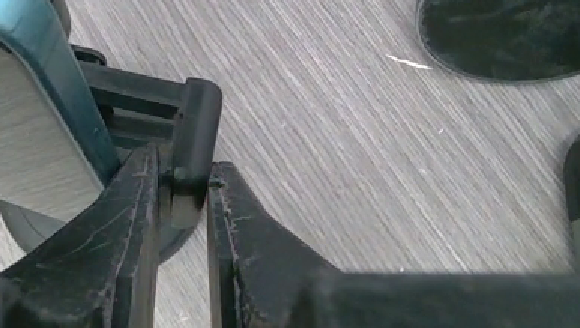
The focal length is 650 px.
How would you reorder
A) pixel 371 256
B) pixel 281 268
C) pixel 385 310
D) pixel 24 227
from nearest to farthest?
pixel 385 310 < pixel 281 268 < pixel 24 227 < pixel 371 256

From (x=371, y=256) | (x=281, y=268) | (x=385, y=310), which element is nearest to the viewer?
(x=385, y=310)

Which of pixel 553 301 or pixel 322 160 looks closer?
pixel 553 301

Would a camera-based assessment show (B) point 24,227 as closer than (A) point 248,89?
Yes

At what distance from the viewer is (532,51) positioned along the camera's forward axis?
1.160 ft

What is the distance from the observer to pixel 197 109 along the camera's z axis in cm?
13.0

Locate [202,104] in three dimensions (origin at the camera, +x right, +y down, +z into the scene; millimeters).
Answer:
(-18, -12, 130)

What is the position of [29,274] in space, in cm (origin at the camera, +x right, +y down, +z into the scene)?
(-3.3, 1.4, 7.9)

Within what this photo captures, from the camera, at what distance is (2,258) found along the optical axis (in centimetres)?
33.1

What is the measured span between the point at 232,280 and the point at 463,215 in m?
0.295

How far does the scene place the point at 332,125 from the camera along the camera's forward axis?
0.365 metres

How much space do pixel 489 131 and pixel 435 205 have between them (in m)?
0.052

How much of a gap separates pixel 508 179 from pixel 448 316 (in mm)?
350

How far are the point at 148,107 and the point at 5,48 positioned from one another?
60mm

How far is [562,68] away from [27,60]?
1.121 ft

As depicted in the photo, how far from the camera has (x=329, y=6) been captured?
1.243 feet

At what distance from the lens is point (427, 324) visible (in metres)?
0.036

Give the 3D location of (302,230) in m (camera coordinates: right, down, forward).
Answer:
(0.005, 0.034, 0.351)

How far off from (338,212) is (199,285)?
0.083m

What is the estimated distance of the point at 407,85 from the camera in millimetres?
374

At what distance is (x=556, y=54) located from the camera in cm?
35.4

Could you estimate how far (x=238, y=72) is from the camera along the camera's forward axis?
36.5cm
